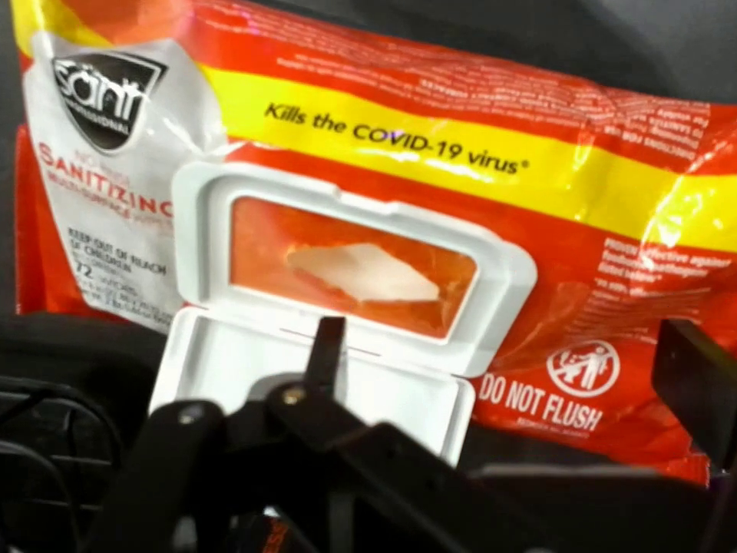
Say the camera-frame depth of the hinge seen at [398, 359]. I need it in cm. 19.9 cm
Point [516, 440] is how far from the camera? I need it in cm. 25.9 cm
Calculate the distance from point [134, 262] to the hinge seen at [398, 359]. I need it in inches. 3.8 in
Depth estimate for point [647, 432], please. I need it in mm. 195 mm
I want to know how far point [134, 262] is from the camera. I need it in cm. 20.0 cm
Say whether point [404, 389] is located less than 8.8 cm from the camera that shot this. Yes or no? no
